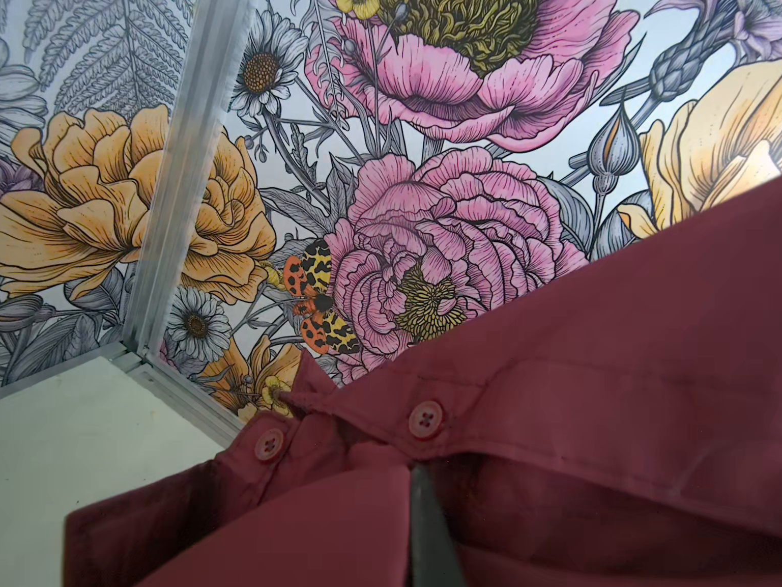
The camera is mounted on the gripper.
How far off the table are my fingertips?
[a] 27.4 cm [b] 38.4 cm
[b]
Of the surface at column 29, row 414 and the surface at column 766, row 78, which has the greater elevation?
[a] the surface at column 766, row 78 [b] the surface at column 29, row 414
[a]
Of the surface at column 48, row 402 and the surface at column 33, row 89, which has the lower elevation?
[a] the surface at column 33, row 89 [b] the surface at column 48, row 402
[b]
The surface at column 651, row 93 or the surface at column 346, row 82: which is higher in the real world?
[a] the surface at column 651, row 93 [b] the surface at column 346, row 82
[a]
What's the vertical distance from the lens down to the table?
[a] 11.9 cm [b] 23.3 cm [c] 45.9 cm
[c]
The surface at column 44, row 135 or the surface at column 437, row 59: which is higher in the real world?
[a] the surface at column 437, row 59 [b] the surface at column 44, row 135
[a]
